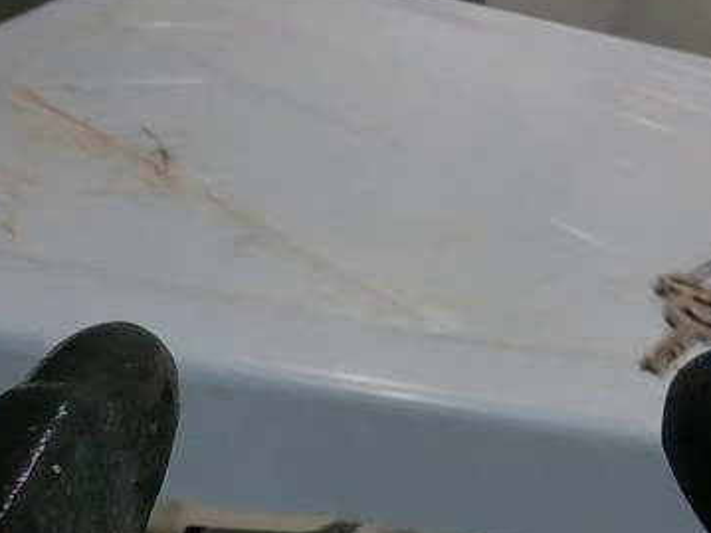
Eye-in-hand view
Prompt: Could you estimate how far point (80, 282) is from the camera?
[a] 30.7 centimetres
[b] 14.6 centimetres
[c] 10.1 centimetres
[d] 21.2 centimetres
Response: d

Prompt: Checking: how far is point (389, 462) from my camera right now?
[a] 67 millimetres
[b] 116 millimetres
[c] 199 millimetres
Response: c

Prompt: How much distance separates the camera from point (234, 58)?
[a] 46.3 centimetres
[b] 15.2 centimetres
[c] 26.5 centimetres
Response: a

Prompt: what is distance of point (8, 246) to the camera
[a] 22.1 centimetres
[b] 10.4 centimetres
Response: a

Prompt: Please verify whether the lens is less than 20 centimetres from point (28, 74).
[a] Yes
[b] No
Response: b

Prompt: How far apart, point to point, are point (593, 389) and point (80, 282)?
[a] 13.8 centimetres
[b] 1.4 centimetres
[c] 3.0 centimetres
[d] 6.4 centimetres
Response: a

